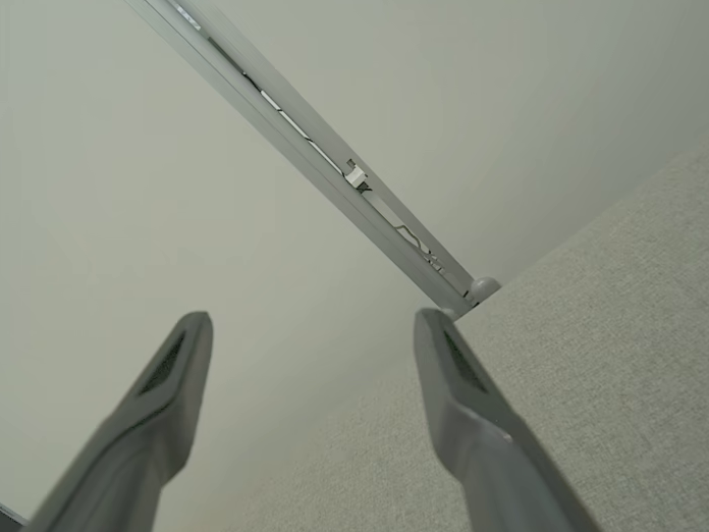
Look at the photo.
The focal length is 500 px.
camera-nearest of pixel [600, 494] and pixel [201, 7]	Pixel [600, 494].
pixel [76, 136] distance from lens	68.5 cm.
z offset pixel [626, 427] from pixel [471, 411]	17.9 cm.
estimated depth of pixel [36, 35]	63.4 cm.
distance from camera to pixel [522, 325]	39.2 cm.
straight-line distance pixel [600, 494] to pixel [76, 136]	73.8 cm.
range pixel [626, 427] to pixel [522, 325]	13.7 cm.
